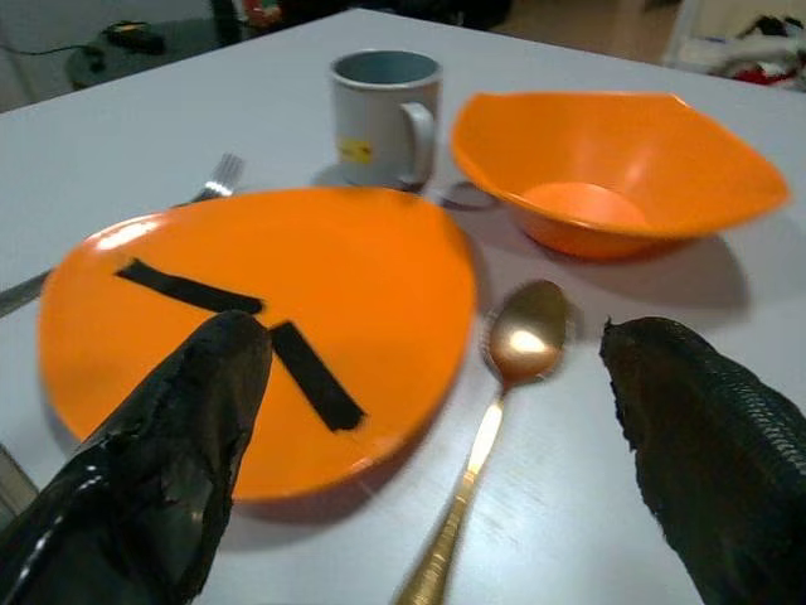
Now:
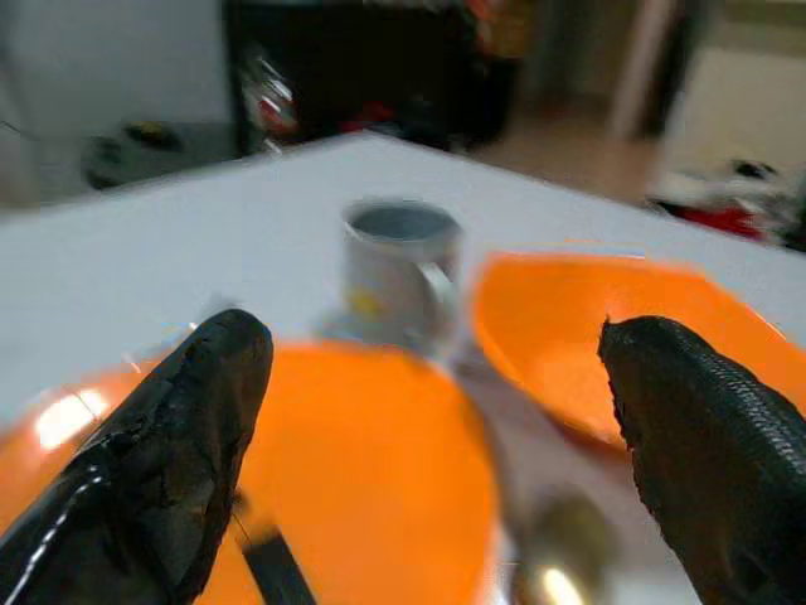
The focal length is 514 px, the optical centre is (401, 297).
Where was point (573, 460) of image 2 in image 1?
[549, 265]
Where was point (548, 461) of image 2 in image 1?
[526, 267]
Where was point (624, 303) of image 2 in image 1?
[602, 130]
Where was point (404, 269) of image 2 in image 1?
[388, 103]
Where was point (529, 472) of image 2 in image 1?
[508, 276]
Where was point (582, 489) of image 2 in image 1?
[555, 285]
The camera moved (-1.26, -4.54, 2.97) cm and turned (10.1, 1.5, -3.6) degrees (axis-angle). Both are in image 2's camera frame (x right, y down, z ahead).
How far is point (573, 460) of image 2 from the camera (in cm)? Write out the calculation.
Same point in image 1: (549, 265)
Lens distortion: small
Corrected for the turn = (549, 265) rotated by (-10.1, -1.5, 3.6) degrees = (534, 365)
Shift in y = 365 − 460 = -95 px
Pixels from centre = 365 − 297 = 68 px
Depth = (focal length × move down − pixels from centre × move ahead) ÷ shift = (514 × (-4.54) − 68 × 2.97) ÷ (-95) = (-2333.56 − 201.96) ÷ (-95) = -2535.52 ÷ (-95) = 26.7 cm
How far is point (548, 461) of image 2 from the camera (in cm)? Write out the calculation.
Same point in image 1: (526, 267)
Lens distortion: small
Corrected for the turn = (526, 267) rotated by (-10.1, -1.5, 3.6) degrees = (511, 365)
Shift in y = 365 − 461 = -96 px
Pixels from centre = 365 − 297 = 68 px
Depth = (focal length × move down − pixels from centre × move ahead) ÷ shift = (514 × (-4.54) − 68 × 2.97) ÷ (-96) = (-2333.56 − 201.96) ÷ (-96) = -2535.52 ÷ (-96) = 26.4 cm
